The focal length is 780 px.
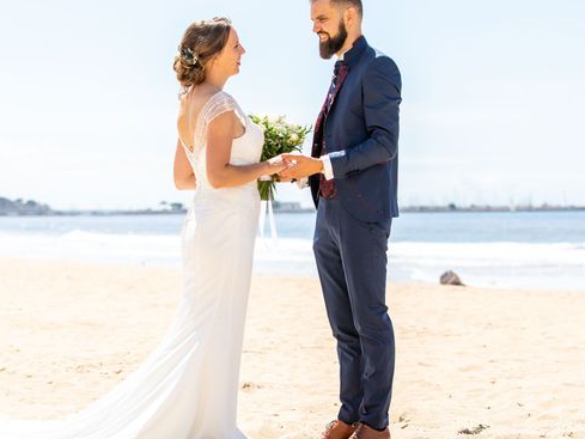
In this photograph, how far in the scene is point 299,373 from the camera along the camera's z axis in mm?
6958

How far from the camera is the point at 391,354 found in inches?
169

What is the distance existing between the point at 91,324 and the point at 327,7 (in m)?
6.98

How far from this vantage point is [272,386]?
21.0 ft

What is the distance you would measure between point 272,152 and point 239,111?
409 millimetres

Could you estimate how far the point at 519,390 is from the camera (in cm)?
611

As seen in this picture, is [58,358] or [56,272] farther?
[56,272]

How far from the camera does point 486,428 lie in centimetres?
486

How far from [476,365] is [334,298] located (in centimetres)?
328

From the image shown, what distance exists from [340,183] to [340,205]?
0.39ft

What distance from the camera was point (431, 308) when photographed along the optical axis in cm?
1194

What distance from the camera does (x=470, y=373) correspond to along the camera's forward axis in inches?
272

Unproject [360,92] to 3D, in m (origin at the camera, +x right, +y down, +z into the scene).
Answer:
(0.36, -0.67, 4.17)

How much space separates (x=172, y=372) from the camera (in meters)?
4.22

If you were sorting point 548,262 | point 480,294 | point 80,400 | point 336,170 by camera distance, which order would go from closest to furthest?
point 336,170, point 80,400, point 480,294, point 548,262

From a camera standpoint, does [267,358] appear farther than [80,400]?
Yes

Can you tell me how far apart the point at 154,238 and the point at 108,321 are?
3544 centimetres

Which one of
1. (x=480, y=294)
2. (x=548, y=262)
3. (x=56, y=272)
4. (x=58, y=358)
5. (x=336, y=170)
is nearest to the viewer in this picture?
(x=336, y=170)

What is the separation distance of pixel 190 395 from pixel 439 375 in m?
3.30

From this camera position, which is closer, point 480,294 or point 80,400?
point 80,400

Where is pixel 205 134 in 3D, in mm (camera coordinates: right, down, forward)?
(-473, -461, 4231)

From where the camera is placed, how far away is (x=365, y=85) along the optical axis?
4117 millimetres

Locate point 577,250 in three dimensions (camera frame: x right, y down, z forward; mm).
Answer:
(11139, 1216, 30951)
